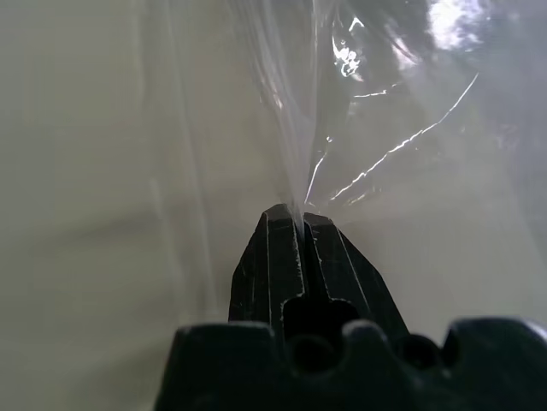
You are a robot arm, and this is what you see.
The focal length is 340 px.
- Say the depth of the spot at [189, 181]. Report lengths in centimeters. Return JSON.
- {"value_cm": 11.2}
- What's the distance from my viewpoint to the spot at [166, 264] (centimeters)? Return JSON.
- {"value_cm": 10.5}
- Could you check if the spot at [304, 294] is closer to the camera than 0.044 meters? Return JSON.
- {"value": false}
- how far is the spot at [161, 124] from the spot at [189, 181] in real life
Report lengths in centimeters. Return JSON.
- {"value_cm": 2.2}
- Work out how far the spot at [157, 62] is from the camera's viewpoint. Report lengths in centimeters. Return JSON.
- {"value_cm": 11.8}
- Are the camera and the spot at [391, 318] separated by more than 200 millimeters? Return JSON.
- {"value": false}
